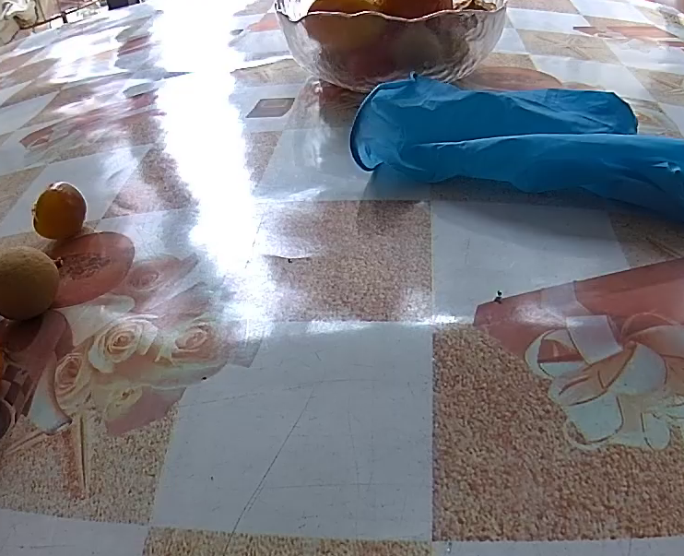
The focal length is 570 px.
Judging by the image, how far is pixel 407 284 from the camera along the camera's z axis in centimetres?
17.0

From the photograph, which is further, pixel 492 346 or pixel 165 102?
pixel 165 102

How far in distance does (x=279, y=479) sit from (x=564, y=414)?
72 millimetres

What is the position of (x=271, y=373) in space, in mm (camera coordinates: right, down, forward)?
(-19, 25, 148)

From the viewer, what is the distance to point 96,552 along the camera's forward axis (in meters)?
0.113

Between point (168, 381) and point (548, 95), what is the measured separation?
0.658 feet

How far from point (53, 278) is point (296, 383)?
96mm

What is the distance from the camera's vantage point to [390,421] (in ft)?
0.437

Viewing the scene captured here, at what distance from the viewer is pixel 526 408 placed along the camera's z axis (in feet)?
0.435

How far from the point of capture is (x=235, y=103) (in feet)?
0.961

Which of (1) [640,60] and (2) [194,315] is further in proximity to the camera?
(1) [640,60]

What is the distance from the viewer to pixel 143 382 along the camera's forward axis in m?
0.151

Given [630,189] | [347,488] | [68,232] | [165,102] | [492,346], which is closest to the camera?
[347,488]

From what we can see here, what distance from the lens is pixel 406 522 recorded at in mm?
113

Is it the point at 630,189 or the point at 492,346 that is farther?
the point at 630,189

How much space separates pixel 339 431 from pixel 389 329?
1.38 inches

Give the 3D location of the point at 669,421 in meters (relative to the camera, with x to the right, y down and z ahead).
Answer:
(0.084, 0.034, 0.125)

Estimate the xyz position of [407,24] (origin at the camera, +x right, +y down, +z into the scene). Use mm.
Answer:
(27, -118, 242)

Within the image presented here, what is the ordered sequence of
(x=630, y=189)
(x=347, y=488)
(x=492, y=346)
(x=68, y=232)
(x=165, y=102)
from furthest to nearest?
1. (x=165, y=102)
2. (x=68, y=232)
3. (x=630, y=189)
4. (x=492, y=346)
5. (x=347, y=488)

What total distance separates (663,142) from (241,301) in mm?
160

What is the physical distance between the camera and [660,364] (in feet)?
0.456

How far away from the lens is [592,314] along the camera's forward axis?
0.155 meters

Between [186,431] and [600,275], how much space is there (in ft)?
0.435
